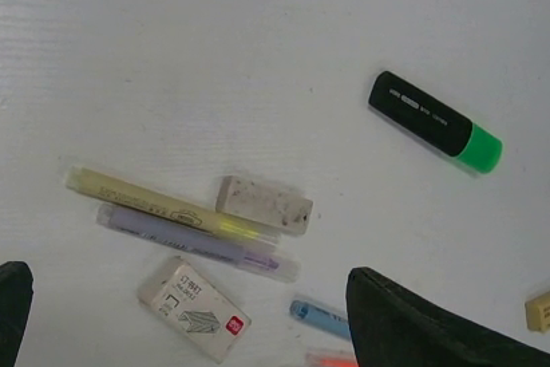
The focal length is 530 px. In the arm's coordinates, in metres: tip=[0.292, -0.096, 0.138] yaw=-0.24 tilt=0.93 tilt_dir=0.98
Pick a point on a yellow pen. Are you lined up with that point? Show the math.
Yellow pen: at (107, 188)
Going straight down, the gripper lands at: (91, 242)
Offset right in the image ≈ 0.006 m
Offset up in the image ≈ 0.027 m
Image right, in the arm's axes = (cos(yaw), sin(yaw)) = (cos(-0.24), sin(-0.24)) = (0.971, -0.238)
Image up, in the arm's axes = (-sin(yaw), cos(yaw)) = (0.238, 0.971)
Move = offset right × image right + offset up × image up = 0.006 × (0.971, -0.238) + 0.027 × (0.238, 0.971) = (0.012, 0.025) m
Goal = tip + move = (0.292, -0.096) + (0.012, 0.025) = (0.304, -0.071) m
Length of the move = √(0.012² + 0.025²) = 0.028 m
Lined up (within 0.02 m)? 0.028 ≥ 0.02, so no
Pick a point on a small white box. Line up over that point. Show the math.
Small white box: at (175, 294)
Going straight down, the gripper lands at: (91, 242)
Offset right in the image ≈ 0.039 m
Offset up in the image ≈ -0.025 m
Image right, in the arm's axes = (cos(yaw), sin(yaw)) = (cos(-0.24), sin(-0.24)) = (0.971, -0.238)
Image up, in the arm's axes = (-sin(yaw), cos(yaw)) = (0.238, 0.971)
Move = offset right × image right + offset up × image up = 0.039 × (0.971, -0.238) + (-0.025) × (0.238, 0.971) = (0.032, -0.034) m
Goal = tip + move = (0.292, -0.096) + (0.032, -0.034) = (0.324, -0.130) m
Length of the move = √(0.032² + (-0.034)²) = 0.047 m
Lined up before moving (within 0.02 m)? 0.047 ≥ 0.02, so no
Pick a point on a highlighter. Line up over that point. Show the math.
Highlighter: at (440, 126)
Going straight down, the gripper lands at: (91, 242)
Offset right in the image ≈ 0.214 m
Offset up in the image ≈ 0.069 m
Image right, in the arm's axes = (cos(yaw), sin(yaw)) = (cos(-0.24), sin(-0.24)) = (0.971, -0.238)
Image up, in the arm's axes = (-sin(yaw), cos(yaw)) = (0.238, 0.971)
Move = offset right × image right + offset up × image up = 0.214 × (0.971, -0.238) + 0.069 × (0.238, 0.971) = (0.224, 0.016) m
Goal = tip + move = (0.292, -0.096) + (0.224, 0.016) = (0.516, -0.080) m
Length of the move = √(0.224² + 0.016²) = 0.225 m
Lined up before moving (within 0.02 m)? 0.225 ≥ 0.02, so no
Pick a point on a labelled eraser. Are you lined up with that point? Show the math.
Labelled eraser: at (280, 208)
Going straight down, the gripper lands at: (91, 242)
Offset right in the image ≈ 0.102 m
Offset up in the image ≈ 0.018 m
Image right, in the arm's axes = (cos(yaw), sin(yaw)) = (cos(-0.24), sin(-0.24)) = (0.971, -0.238)
Image up, in the arm's axes = (-sin(yaw), cos(yaw)) = (0.238, 0.971)
Move = offset right × image right + offset up × image up = 0.102 × (0.971, -0.238) + 0.018 × (0.238, 0.971) = (0.103, -0.007) m
Goal = tip + move = (0.292, -0.096) + (0.103, -0.007) = (0.395, -0.103) m
Length of the move = √(0.103² + (-0.007)²) = 0.103 m
Lined up (within 0.02 m)? 0.103 ≥ 0.02, so no
